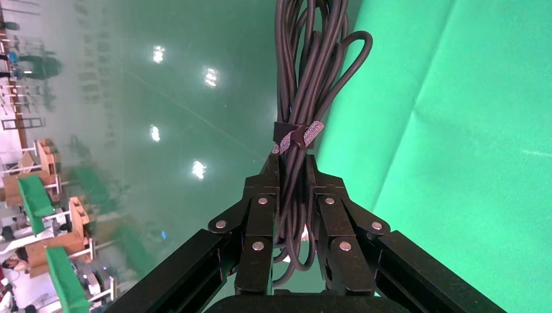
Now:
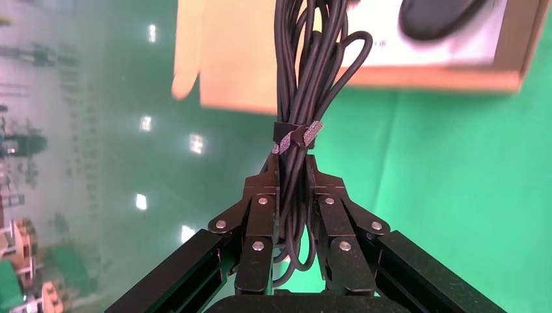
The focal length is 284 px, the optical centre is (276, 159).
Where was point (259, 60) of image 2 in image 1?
out of view
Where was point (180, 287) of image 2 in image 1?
on the gripper
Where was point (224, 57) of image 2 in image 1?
out of view
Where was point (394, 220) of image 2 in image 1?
[467, 25]
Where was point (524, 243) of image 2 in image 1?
out of view
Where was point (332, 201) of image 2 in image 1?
on the gripper
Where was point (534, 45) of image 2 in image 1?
out of view
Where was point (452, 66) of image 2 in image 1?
out of view
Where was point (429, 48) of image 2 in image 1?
out of view
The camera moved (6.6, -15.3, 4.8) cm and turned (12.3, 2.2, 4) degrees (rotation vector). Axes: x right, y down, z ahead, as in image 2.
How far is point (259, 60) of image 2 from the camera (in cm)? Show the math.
Same point in image 1: out of view, so can't triangulate
Depth by eye ~ 28.7 cm
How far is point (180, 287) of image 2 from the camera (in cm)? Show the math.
Same point in image 1: it moves with the camera, so can't triangulate
Depth by eye ~ 8.5 cm
